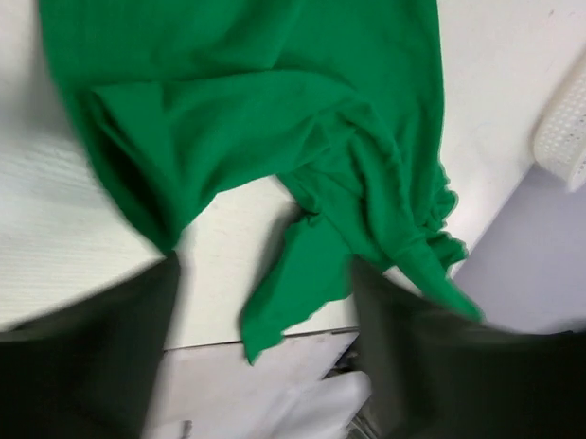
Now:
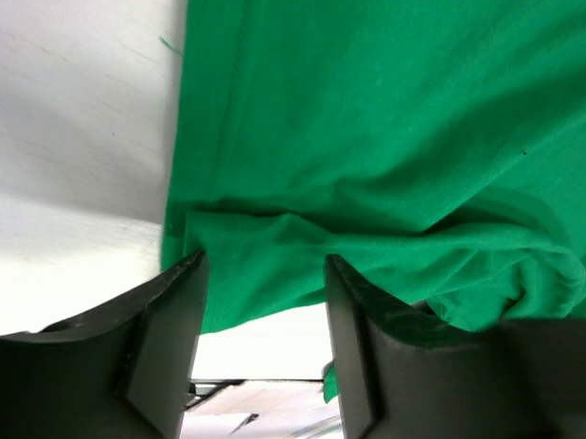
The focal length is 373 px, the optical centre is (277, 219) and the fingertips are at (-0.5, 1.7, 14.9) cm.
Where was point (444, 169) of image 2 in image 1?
[261, 17]
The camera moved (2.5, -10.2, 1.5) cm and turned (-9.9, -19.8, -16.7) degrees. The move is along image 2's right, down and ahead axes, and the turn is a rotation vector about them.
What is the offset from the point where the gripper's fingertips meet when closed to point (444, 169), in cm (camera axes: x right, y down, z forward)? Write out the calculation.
Match in image 1: (261, 17)
Lens distortion: small
With the camera's turn undone = (261, 17) rotated by (9.9, 19.8, 16.7) degrees = (483, -71)
Parallax in y = -71 - 169 = -240 px
Pixels from centre = -71 - 219 = -290 px
Depth = (focal length * move down - pixels from centre * move ahead) / parallax = (373 * (-10.2) - (-290) * 1.5) / (-240) = (-3804.6 - (-435)) / (-240) = -3369.6 / (-240) = 14.0 cm
Right of the camera = (x - centre x) * depth / focal length = (444 - 277) * 14.0 / 373 = 6.3 cm
Down from the camera = (y - centre y) * depth / focal length = (169 - 219) * 14.0 / 373 = -1.9 cm
Offset = (right, down, depth) - fingertips = (6.3, -1.9, 14.0) - (-0.5, 1.7, 14.9) = (6.8, -3.6, -0.9) cm
Would the fingertips close on that exact spot? no
